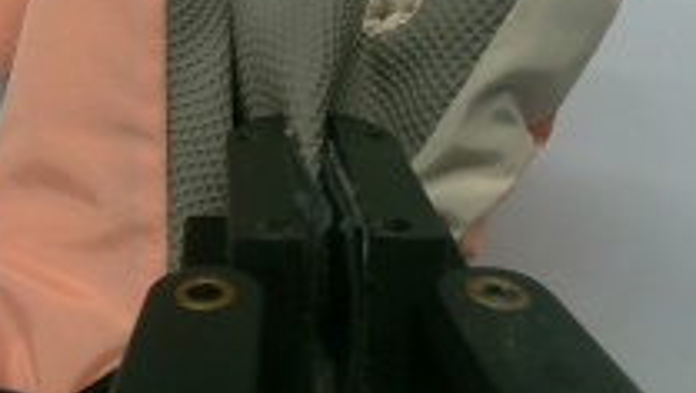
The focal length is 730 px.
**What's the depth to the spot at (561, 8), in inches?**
3.6

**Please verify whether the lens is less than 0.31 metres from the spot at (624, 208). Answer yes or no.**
yes

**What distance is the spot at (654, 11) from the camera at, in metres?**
0.202

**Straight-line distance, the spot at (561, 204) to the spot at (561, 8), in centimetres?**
9.5

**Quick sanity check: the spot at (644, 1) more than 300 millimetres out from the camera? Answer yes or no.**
no

